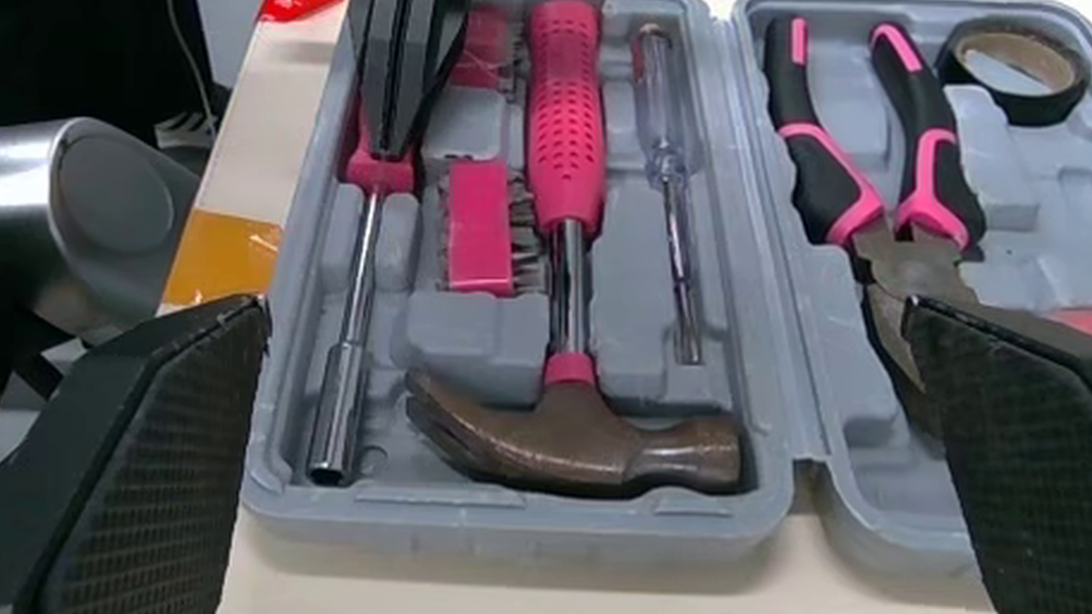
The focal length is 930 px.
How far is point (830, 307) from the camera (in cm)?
22.9
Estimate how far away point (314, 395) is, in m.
0.22
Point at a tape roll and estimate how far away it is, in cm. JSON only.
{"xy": [1009, 44], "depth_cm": 30.4}
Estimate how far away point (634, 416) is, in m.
0.22
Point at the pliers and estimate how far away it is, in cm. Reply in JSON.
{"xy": [906, 259], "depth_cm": 23.6}
